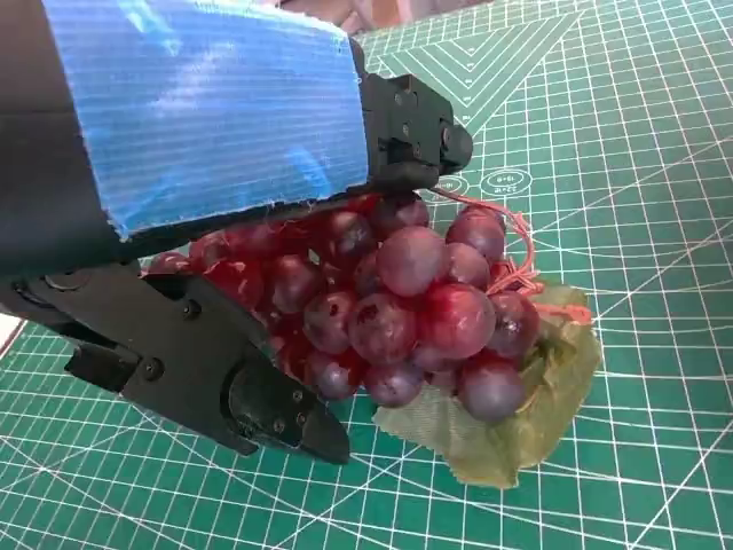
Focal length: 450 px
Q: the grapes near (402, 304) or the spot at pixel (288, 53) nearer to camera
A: the spot at pixel (288, 53)
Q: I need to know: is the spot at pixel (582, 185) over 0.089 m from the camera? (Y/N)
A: Y
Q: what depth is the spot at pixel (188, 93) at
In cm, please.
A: 5.6 cm
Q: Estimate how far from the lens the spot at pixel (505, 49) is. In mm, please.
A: 263 mm
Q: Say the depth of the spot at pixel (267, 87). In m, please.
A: 0.065 m
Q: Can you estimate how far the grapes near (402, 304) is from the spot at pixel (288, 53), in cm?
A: 6.2 cm
